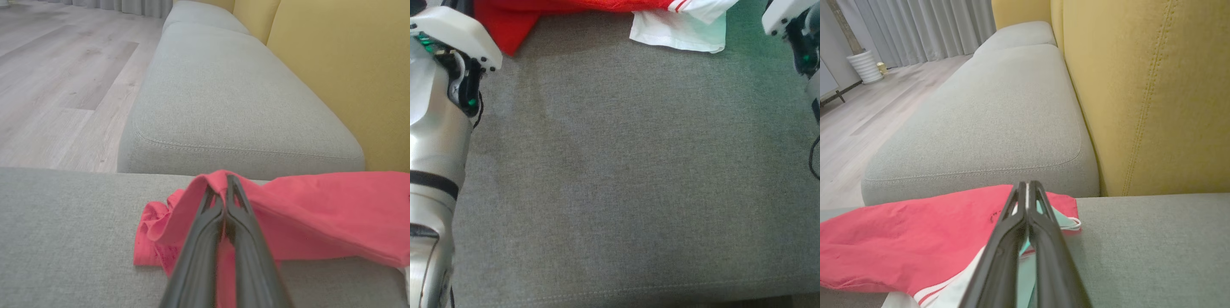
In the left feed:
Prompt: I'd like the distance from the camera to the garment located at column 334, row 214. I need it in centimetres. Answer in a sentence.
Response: In camera coordinates, the garment located at column 334, row 214 has a depth of 23.1 centimetres.

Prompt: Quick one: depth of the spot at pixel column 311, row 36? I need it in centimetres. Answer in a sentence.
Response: The camera sees the spot at pixel column 311, row 36 at a depth of 80.9 centimetres.

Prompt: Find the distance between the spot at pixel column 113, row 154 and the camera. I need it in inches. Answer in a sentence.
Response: The distance between the lens and the spot at pixel column 113, row 154 is 32.3 inches.

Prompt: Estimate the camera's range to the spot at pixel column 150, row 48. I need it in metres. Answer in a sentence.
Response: Along the camera's viewing axis, the spot at pixel column 150, row 48 is 1.904 metres out.

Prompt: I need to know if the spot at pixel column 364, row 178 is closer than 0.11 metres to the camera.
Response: no

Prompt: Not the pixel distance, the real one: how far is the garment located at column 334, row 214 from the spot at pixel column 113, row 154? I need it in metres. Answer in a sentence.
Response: Going straight from the garment located at column 334, row 214 to the spot at pixel column 113, row 154 covers 0.776 metres.

